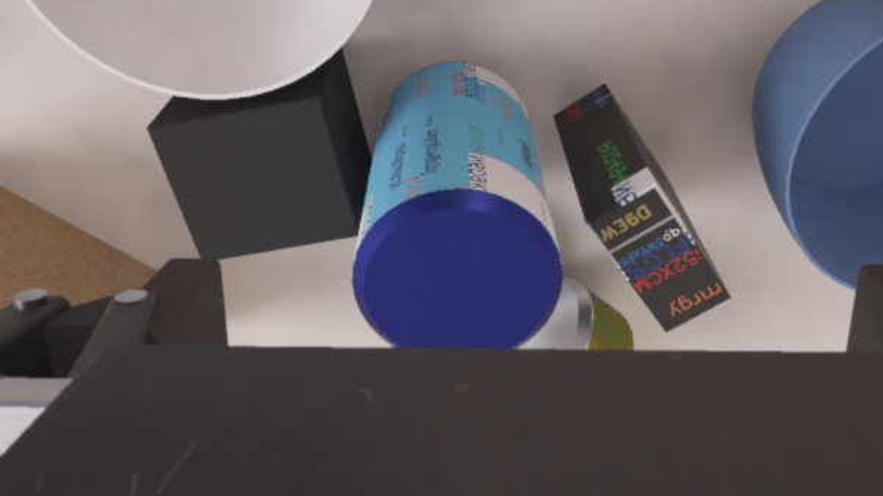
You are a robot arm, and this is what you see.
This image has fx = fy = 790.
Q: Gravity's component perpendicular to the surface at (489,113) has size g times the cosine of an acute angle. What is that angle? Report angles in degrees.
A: approx. 90°
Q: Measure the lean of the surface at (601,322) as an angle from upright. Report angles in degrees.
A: approx. 13°
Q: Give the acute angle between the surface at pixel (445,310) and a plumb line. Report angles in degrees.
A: approx. 90°
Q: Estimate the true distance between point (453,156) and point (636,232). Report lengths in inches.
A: approx. 2.7in
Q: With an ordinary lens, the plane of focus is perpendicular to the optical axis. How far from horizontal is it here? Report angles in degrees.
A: approx. 33°
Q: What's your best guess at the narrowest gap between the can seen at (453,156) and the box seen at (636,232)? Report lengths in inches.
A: approx. 0.4in
